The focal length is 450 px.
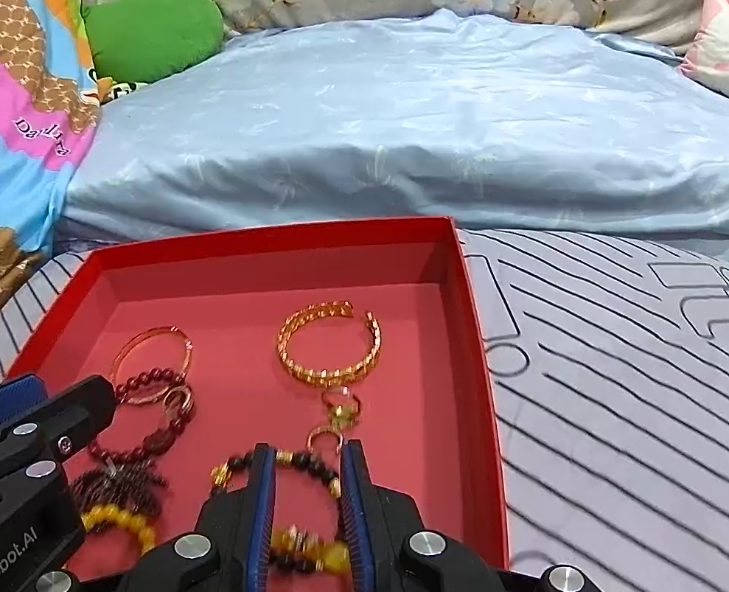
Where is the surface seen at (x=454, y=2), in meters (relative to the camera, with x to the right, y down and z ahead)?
(0.238, -0.715, 0.933)

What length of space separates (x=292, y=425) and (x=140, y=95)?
2.588 feet

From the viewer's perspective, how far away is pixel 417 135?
40.5cm

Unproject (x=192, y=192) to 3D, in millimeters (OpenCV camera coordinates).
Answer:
(-166, -105, 421)

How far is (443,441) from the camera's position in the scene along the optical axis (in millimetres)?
198

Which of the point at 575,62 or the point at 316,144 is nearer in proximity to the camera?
the point at 316,144

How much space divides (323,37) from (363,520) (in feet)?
3.357

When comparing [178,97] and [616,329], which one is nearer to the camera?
[616,329]

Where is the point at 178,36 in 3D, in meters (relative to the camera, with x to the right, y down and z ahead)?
(-0.394, -0.602, 0.854)

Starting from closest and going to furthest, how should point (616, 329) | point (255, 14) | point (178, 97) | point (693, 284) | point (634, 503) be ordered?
point (634, 503) → point (616, 329) → point (693, 284) → point (178, 97) → point (255, 14)

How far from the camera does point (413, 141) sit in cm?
39.2

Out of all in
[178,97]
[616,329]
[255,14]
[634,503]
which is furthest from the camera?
[255,14]

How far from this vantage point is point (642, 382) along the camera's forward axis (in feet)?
0.698

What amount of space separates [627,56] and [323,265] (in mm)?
952

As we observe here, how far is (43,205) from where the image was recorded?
40.4cm

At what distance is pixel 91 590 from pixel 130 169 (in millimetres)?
455

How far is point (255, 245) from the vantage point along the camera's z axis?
0.887ft

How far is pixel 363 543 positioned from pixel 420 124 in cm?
41.5

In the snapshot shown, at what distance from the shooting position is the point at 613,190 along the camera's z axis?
1.225ft

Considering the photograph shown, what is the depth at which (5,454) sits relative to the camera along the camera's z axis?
72 millimetres

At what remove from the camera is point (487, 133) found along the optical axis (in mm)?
403

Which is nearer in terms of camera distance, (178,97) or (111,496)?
(111,496)

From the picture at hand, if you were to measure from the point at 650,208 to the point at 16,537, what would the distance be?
19.13 inches
